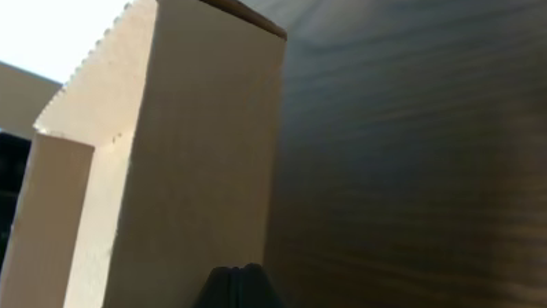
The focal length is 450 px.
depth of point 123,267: 94mm
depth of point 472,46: 203mm
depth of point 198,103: 104mm
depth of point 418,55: 227mm
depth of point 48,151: 251mm
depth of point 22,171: 312mm
